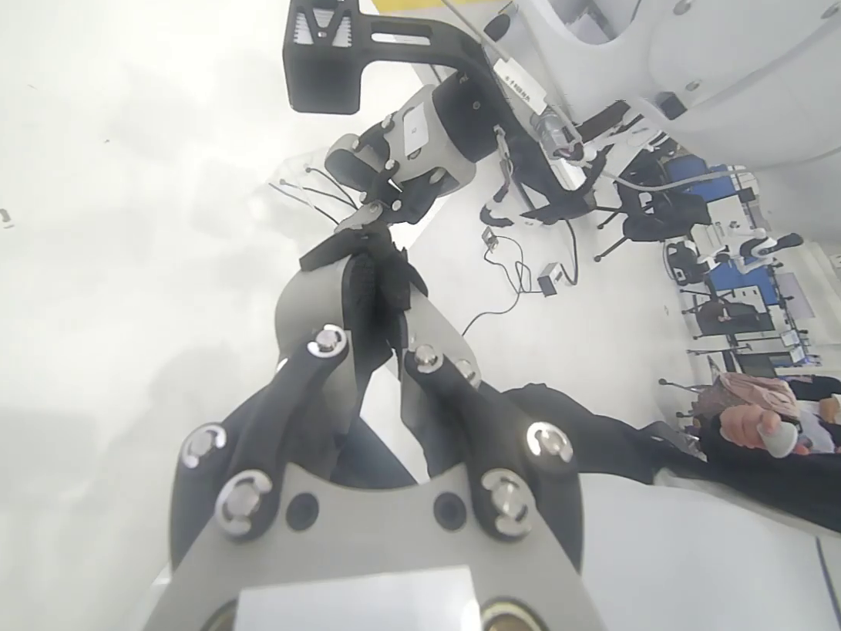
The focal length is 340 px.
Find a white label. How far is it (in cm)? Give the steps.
Location: (408, 624)
Edges: (236, 621), (479, 621)
Size in the image = 479 − 236 = 243 px
True size ≈ 3.4 cm
Distance from the camera = focal length × true size ÷ size in the image = 340 × 3.4 ÷ 243 = 4.8 cm
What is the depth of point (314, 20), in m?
0.156
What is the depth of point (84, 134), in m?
0.232
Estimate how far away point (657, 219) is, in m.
2.660
